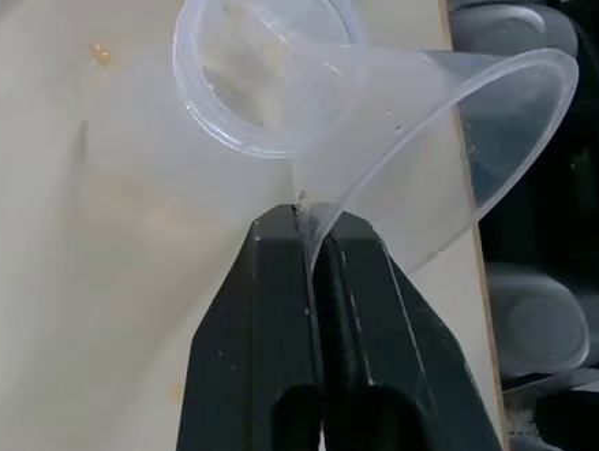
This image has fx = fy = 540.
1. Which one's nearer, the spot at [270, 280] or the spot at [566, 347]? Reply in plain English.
The nearer one is the spot at [270, 280].
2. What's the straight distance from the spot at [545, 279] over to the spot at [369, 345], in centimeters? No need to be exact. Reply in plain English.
Best guess: 53 cm.
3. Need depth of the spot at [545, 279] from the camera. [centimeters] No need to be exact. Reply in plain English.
Depth: 54 cm.
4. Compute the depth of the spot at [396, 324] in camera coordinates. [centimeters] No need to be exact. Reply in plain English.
Maybe 7 cm.
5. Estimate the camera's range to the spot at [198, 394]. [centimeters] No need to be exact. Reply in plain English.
I'd estimate 6 cm.
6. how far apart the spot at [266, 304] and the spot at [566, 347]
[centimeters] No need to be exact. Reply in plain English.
About 54 cm, straight-line.
